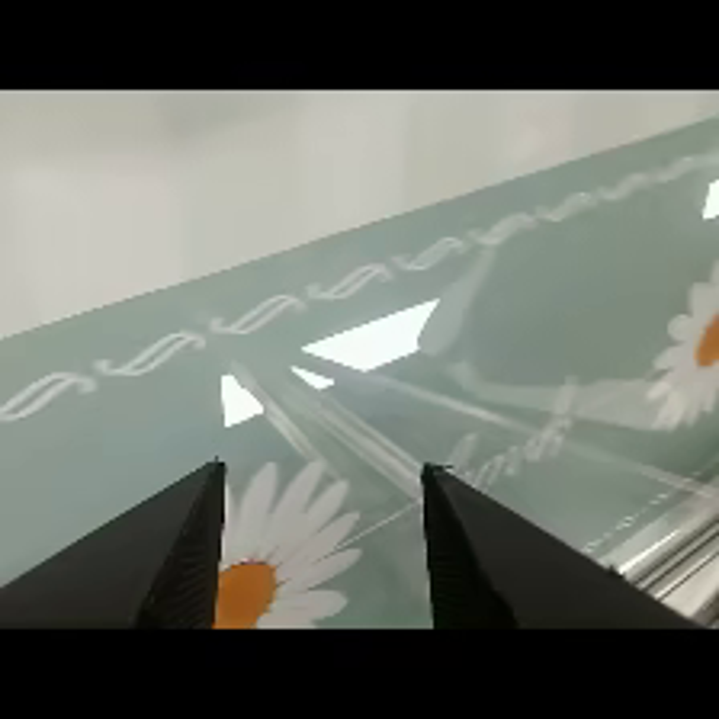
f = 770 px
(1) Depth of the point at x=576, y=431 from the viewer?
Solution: Approximately 0.382 m.
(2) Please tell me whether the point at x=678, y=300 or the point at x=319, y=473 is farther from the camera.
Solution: The point at x=678, y=300.
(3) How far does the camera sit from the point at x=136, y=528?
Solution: Approximately 0.089 m.
